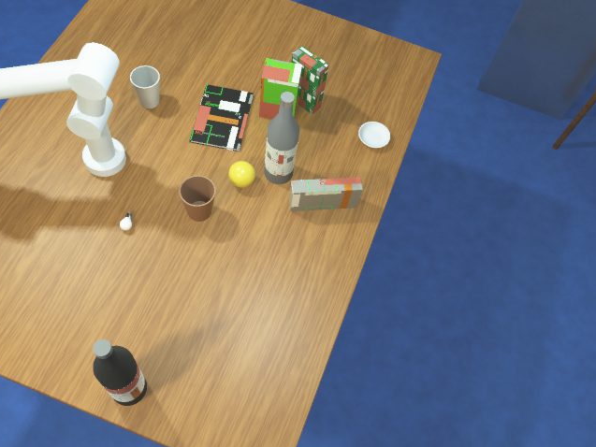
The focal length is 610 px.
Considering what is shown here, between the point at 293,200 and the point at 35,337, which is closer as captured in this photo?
the point at 35,337

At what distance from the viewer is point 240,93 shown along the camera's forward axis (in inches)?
66.70

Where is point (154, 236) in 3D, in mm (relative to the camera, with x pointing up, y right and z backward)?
(-31, -348, -1475)

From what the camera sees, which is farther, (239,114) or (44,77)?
(239,114)

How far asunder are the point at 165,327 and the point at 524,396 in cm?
152.4

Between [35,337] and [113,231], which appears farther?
[113,231]

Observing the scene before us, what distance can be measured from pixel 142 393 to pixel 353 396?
3.654ft

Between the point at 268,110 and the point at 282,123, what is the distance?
273 mm

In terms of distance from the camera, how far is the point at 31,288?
1.38 metres

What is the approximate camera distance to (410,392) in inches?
88.12

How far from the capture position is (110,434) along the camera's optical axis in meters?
2.07

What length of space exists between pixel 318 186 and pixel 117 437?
1.22m

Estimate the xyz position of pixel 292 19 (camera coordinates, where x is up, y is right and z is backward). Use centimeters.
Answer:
(62.3, -1.7, -186.0)

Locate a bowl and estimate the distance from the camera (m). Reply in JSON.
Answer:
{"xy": [374, 135], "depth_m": 1.677}

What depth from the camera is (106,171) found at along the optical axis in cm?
151.8

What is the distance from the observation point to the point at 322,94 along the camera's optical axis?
165.7cm

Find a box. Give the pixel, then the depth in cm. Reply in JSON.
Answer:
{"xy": [311, 79], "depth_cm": 158.7}

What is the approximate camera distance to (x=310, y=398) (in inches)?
52.14

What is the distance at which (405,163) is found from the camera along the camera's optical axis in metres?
2.73

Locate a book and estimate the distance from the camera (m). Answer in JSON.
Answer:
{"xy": [222, 118], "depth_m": 1.647}
